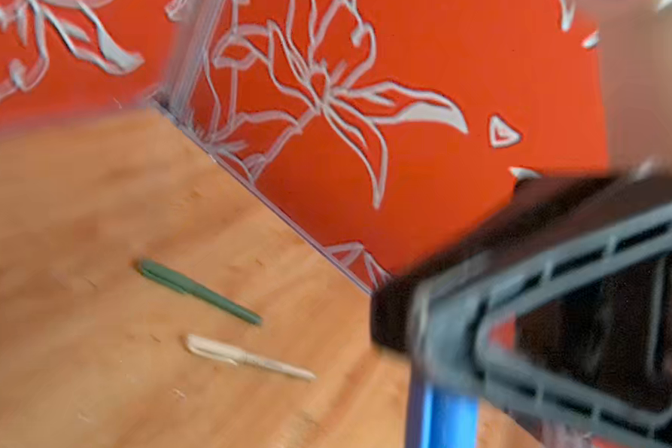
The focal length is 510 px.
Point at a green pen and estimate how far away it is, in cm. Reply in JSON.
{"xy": [150, 269], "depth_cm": 52.6}
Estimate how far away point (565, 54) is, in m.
0.589
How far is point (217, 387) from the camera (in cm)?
48.1
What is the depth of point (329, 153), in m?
0.751
